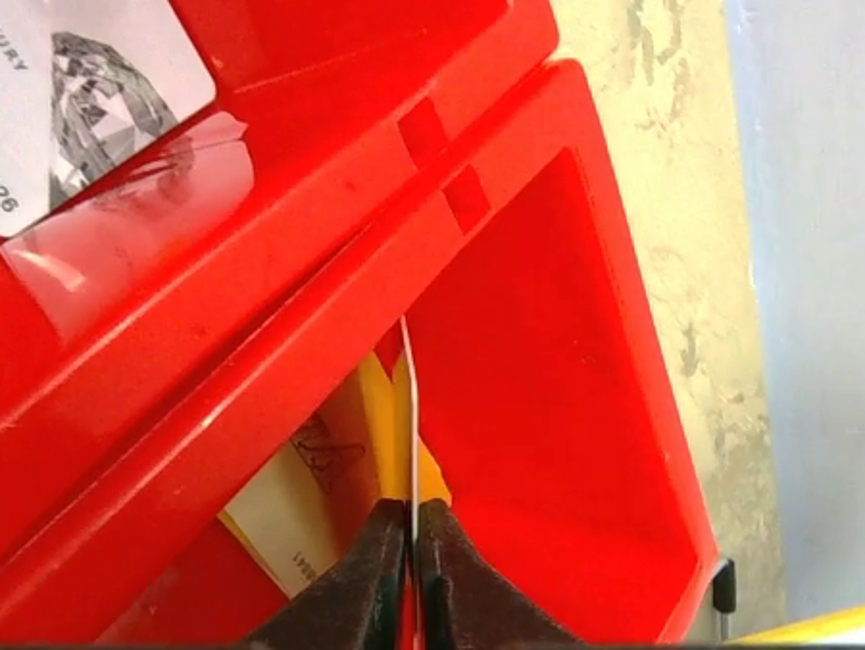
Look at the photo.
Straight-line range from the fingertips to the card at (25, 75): 10.2 cm.
